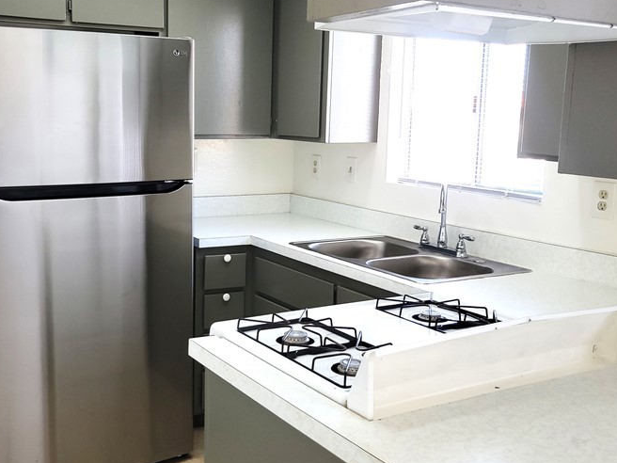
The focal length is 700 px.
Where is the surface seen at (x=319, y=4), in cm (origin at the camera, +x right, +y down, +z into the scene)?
(2, -40, 121)

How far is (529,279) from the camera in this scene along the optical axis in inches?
97.8

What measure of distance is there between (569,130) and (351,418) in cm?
82

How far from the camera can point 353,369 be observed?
150 centimetres

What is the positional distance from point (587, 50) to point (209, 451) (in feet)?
4.16

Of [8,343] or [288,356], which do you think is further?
[8,343]

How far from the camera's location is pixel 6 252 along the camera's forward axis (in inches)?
94.3

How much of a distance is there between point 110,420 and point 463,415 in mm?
1798

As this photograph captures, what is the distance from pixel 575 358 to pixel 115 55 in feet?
5.94

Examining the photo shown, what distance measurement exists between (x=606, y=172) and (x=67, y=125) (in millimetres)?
1747

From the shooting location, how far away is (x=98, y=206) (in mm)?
2550

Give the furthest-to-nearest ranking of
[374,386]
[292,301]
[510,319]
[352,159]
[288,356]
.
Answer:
[352,159]
[292,301]
[510,319]
[288,356]
[374,386]

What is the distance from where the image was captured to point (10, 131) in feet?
7.61

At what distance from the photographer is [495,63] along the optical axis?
9.49ft

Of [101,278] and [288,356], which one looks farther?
[101,278]

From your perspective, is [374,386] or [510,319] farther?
[510,319]

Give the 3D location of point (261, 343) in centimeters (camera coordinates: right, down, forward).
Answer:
(-11, 26, 165)

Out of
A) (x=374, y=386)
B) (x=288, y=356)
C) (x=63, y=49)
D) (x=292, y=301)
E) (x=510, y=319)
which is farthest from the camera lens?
(x=292, y=301)

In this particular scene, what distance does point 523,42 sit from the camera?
60.1 inches

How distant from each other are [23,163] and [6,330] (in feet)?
1.99

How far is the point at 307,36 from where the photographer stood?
3227mm

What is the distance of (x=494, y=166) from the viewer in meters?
2.93

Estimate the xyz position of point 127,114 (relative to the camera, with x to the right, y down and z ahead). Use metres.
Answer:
(-0.68, -0.44, 2.55)
